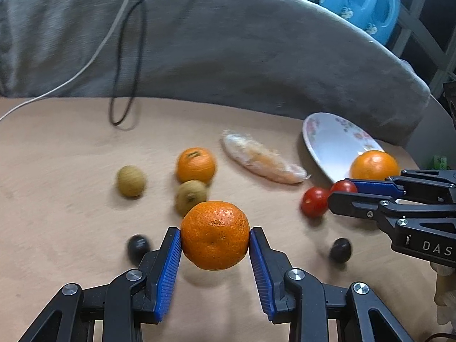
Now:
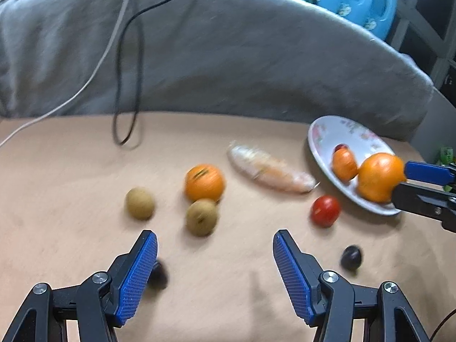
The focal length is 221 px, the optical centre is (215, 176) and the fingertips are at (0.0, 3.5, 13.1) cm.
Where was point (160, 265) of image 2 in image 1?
[147, 244]
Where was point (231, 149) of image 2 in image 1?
[225, 136]
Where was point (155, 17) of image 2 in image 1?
[159, 4]
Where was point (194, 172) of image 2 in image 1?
[186, 154]
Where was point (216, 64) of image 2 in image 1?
[215, 54]
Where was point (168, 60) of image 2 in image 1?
[168, 46]
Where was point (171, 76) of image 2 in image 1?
[170, 62]
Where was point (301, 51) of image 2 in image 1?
[300, 47]
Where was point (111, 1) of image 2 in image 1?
out of view
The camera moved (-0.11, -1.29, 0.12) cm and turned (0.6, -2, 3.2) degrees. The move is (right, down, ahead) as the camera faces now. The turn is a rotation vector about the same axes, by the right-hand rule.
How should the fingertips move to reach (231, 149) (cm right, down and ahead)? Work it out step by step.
Same point in image 1: (225, 136)
Lens distortion: small
Corrected for the turn = (225, 136) rotated by (-0.6, 2, -3.2) degrees = (231, 138)
Shift in y = 138 − 149 = -11 px
Pixels from centre = 138 − 176 = -38 px
Depth = (focal length × move down − pixels from centre × move ahead) ÷ shift = (221 × (-1.29) − (-38) × 0.12) ÷ (-11) = (-285.09 − (-4.56)) ÷ (-11) = -280.53 ÷ (-11) = 25.5 cm
Right of the camera = (x − centre x) × depth ÷ focal length = (231 − 215) × 25.5 ÷ 221 = 1.8 cm
Down from the camera = (y − centre y) × depth ÷ focal length = (149 − 176) × 25.5 ÷ 221 = -3.1 cm
From the fingertips = (right, down, depth) − fingertips = (1.8, -3.1, 25.5) − (0.0, 3.5, 13.1) = (1.8, -6.6, 12.4) cm
Between the fingers? no
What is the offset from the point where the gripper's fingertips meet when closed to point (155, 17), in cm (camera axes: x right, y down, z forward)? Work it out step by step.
Same point in image 1: (159, 4)
Lens distortion: too large to triangulate
Depth ≈ 19.2 cm
Right of the camera ≈ -6.7 cm
Down from the camera ≈ -17.7 cm
From the fingertips = (right, down, depth) − fingertips = (-6.7, -17.7, 19.2) − (0.0, 3.5, 13.1) = (-6.7, -21.2, 6.1) cm
Between the fingers? no
